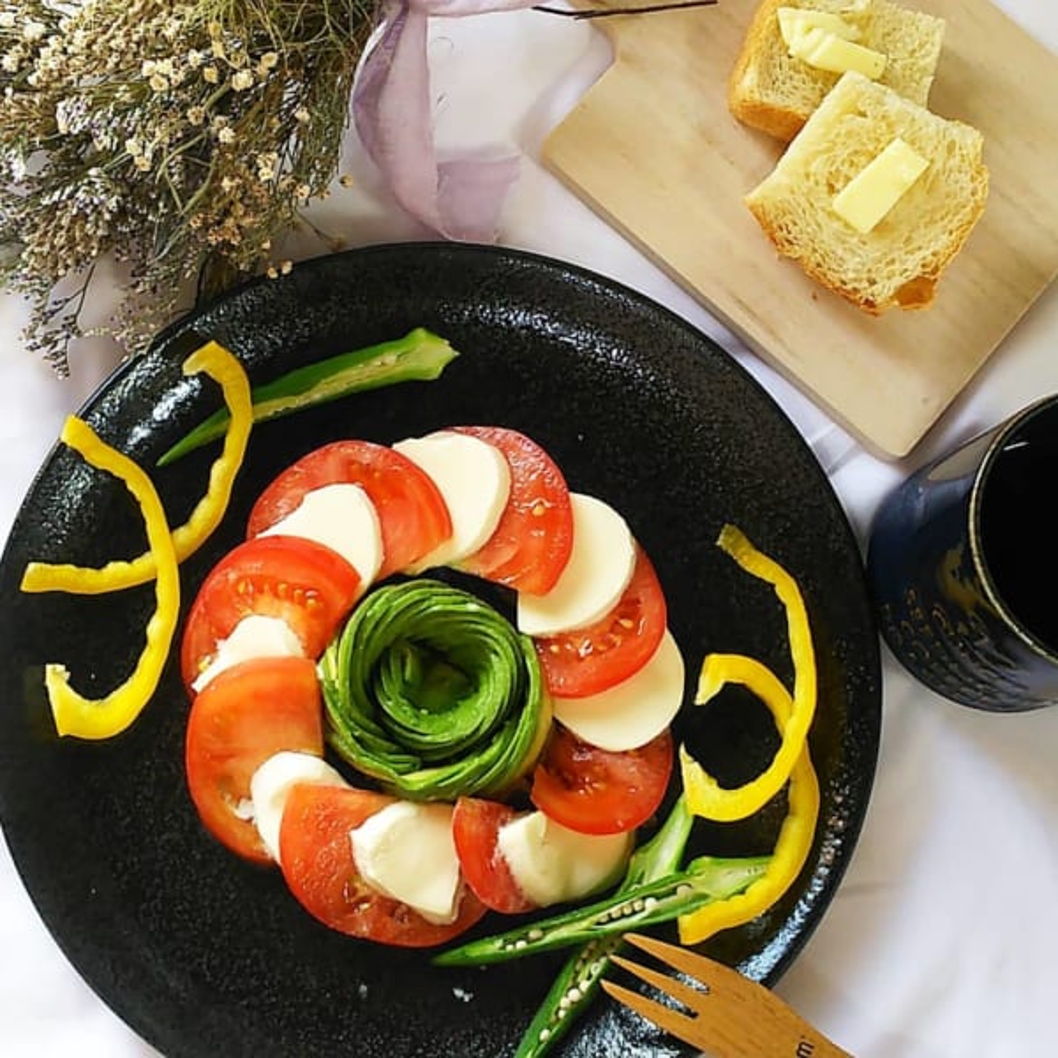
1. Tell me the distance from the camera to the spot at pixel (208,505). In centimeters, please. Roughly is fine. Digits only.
69
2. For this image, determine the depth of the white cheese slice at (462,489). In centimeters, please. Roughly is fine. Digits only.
68
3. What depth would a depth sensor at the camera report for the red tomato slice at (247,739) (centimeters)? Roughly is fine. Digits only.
66
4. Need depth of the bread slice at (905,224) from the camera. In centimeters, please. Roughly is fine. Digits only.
71
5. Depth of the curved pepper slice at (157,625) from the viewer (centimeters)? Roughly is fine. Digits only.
68
